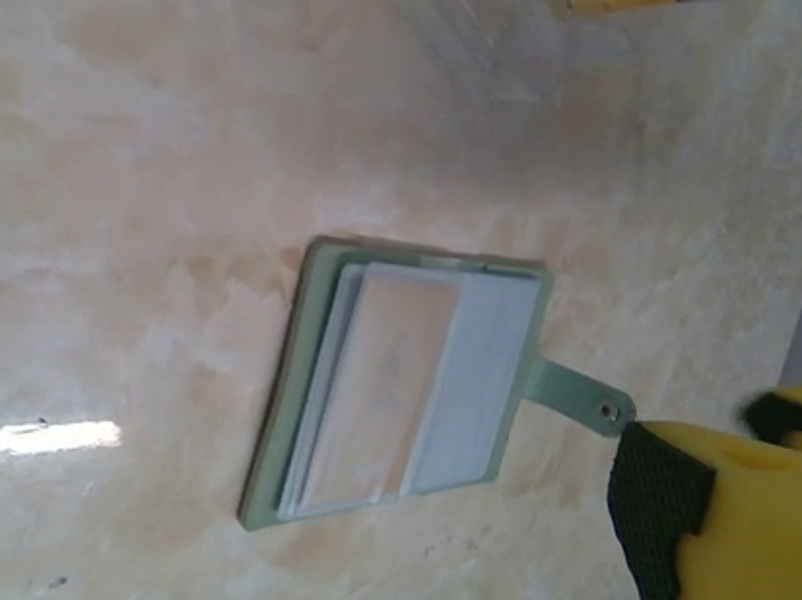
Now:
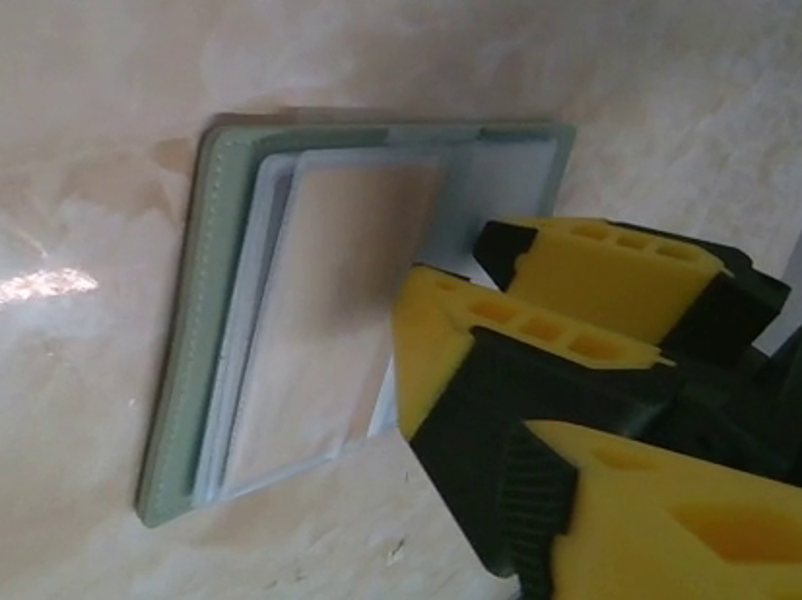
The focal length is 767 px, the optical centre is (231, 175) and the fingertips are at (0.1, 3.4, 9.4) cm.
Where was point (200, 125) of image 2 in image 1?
[308, 240]
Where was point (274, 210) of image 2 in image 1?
[348, 302]
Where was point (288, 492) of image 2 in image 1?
[339, 534]
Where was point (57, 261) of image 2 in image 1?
[219, 318]
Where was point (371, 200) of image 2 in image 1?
[410, 305]
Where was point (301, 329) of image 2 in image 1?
[360, 392]
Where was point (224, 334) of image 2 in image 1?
[310, 387]
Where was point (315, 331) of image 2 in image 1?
[369, 395]
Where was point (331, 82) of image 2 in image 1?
[385, 221]
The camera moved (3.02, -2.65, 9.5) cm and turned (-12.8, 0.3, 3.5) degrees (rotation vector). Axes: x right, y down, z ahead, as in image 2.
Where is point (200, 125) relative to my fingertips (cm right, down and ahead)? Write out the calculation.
Same point in image 1: (308, 240)
Lens distortion: small
Corrected for the turn = (308, 240) rotated by (12.8, -0.3, -3.5) degrees = (303, 63)
Shift in x = 303 - 200 = 103 px
Pixels from centre = 303 - 231 = 72 px
Depth = (focal length * move right - pixels from centre * move ahead) / shift = (767 * 3.02 - 72 * 9.5) / 103 = (2316.34 - 684) / 103 = 1632.34 / 103 = 15.8 cm
Right of the camera = (x - centre x) * depth / focal length = (200 - 231) * 15.8 / 767 = -0.6 cm
Down from the camera = (y - centre y) * depth / focal length = (125 - 175) * 15.8 / 767 = -1.0 cm
Offset = (right, down, depth) - fingertips = (-0.6, -1.0, 15.8) - (0.1, 3.4, 9.4) = (-0.7, -4.4, 6.4) cm
Between the fingers? no
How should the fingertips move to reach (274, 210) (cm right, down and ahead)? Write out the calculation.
Same point in image 1: (348, 302)
Lens distortion: small
Corrected for the turn = (348, 302) rotated by (12.8, -0.3, -3.5) degrees = (345, 122)
Shift in y = 122 - 210 = -88 px
Pixels from centre = 122 - 175 = -53 px
Depth = (focal length * move down - pixels from centre * move ahead) / shift = (767 * (-2.65) - (-53) * 9.5) / (-88) = (-2032.55 - (-503.5)) / (-88) = -1529.05 / (-88) = 17.4 cm
Right of the camera = (x - centre x) * depth / focal length = (274 - 231) * 17.4 / 767 = 1.0 cm
Down from the camera = (y - centre y) * depth / focal length = (210 - 175) * 17.4 / 767 = 0.8 cm
Offset = (right, down, depth) - fingertips = (1.0, 0.8, 17.4) - (0.1, 3.4, 9.4) = (0.9, -2.6, 8.0) cm
Between the fingers? no
